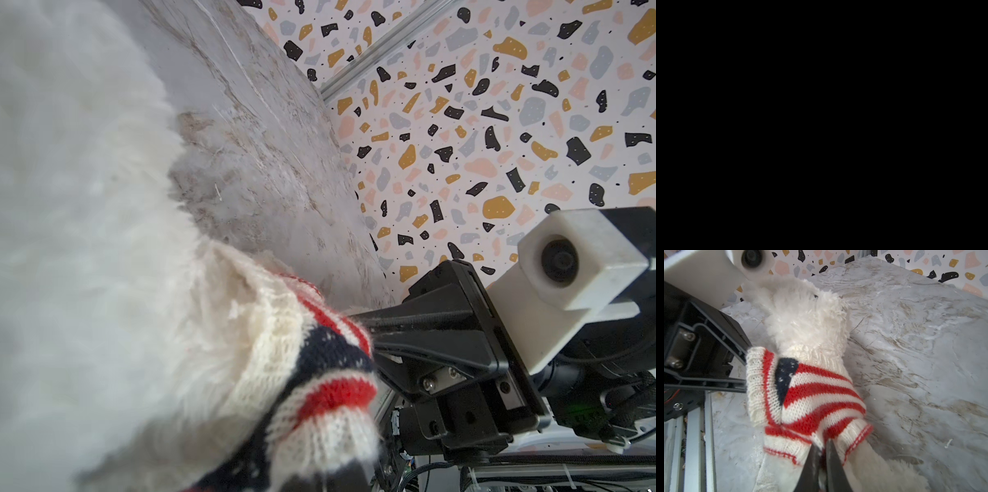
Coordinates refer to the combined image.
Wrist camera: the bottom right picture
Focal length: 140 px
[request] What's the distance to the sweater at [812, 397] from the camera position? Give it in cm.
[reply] 10.0 cm
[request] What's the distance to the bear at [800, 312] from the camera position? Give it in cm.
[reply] 14.8 cm
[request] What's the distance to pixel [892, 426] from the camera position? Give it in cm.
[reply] 21.5 cm
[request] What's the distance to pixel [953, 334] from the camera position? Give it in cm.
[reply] 31.3 cm
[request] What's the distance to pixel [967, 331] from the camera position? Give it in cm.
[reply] 31.5 cm
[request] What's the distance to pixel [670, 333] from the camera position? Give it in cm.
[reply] 9.1 cm
